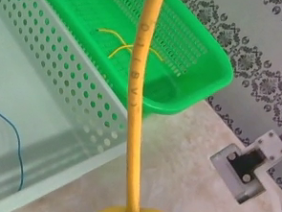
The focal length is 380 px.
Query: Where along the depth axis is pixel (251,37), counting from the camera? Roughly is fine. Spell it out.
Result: Sixty-eight centimetres
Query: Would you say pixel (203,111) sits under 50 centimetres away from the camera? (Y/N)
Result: N
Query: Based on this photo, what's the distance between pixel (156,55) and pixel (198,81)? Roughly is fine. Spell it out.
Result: Nine centimetres
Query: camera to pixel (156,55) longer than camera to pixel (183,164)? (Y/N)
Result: Y
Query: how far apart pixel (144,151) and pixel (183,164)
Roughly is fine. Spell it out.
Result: Seven centimetres
